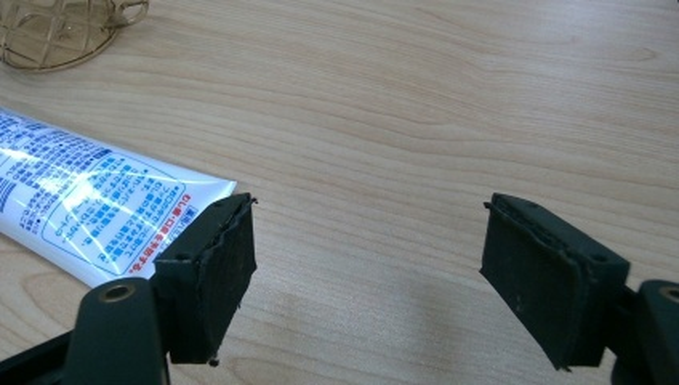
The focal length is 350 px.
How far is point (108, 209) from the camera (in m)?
0.127
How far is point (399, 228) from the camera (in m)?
0.142
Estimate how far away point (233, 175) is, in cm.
15.7
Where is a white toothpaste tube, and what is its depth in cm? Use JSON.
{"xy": [100, 204], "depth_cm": 12.7}
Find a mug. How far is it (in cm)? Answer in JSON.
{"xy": [55, 31], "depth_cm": 18.6}
